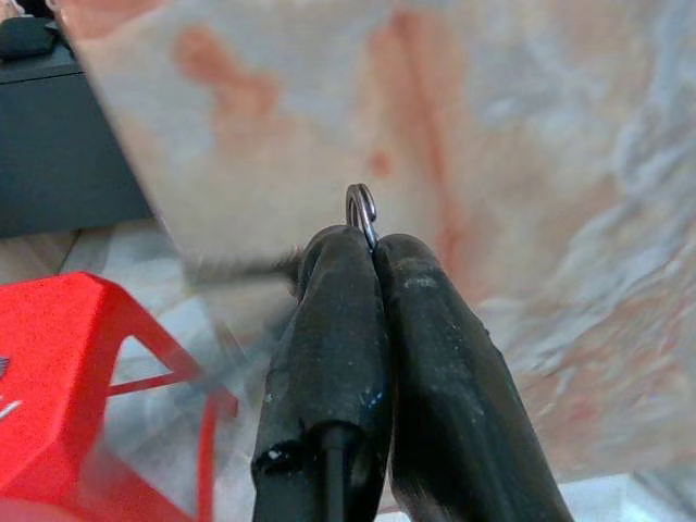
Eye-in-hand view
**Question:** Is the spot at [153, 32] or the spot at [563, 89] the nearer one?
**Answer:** The spot at [153, 32].

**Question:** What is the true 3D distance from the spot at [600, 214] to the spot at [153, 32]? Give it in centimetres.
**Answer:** Approximately 22.2 centimeters.

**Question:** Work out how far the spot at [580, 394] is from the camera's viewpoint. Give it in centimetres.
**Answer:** Approximately 33.9 centimeters.

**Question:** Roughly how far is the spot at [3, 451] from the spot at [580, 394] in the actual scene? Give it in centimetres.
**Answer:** Approximately 48.8 centimeters.

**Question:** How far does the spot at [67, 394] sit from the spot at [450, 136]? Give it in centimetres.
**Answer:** Approximately 44.6 centimeters.

